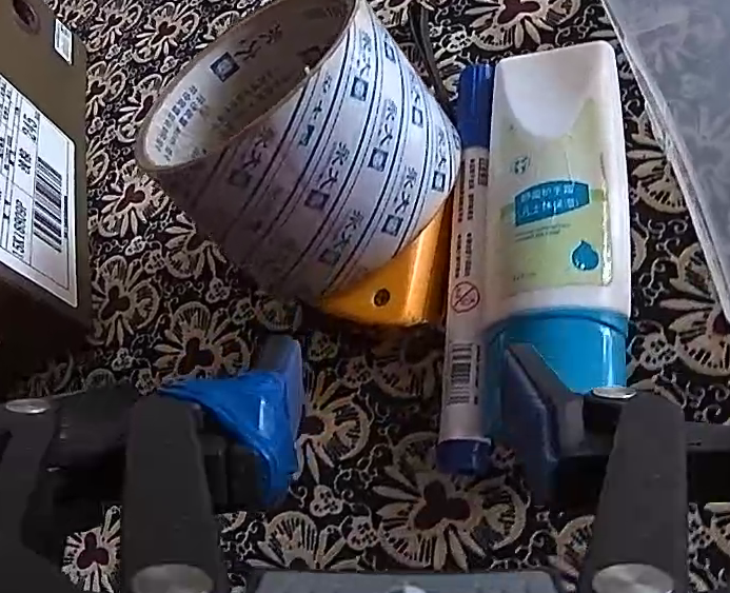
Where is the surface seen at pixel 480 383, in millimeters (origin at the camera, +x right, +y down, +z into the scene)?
(31, 24, 211)

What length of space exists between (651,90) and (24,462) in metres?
0.199

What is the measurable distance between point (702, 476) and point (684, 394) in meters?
0.116

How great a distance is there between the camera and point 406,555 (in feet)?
0.704

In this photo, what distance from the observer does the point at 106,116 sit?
1.221ft

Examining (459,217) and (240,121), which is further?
(240,121)

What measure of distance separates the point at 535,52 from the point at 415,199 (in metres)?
0.084

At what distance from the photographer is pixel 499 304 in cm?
21.0

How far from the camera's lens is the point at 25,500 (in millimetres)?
72

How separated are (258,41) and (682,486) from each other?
8.74 inches

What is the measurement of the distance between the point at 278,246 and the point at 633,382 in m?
0.105

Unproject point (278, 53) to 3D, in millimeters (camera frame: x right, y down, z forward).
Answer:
(-30, -83, 260)

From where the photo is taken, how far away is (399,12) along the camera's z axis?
30.4cm

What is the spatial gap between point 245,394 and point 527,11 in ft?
0.700

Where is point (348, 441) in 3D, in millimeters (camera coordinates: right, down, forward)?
(-5, 45, 238)

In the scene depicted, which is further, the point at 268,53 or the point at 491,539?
the point at 268,53

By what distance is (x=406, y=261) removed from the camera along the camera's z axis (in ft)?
0.750

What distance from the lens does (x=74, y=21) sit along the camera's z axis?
17.22 inches

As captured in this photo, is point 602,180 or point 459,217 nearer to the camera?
point 602,180

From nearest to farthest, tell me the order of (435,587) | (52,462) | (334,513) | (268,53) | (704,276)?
(435,587)
(52,462)
(704,276)
(334,513)
(268,53)

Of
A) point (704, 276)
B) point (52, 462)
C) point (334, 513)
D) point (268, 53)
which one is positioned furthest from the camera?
point (268, 53)

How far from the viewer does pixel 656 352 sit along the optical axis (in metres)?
0.203

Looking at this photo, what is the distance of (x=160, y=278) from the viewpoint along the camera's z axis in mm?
306
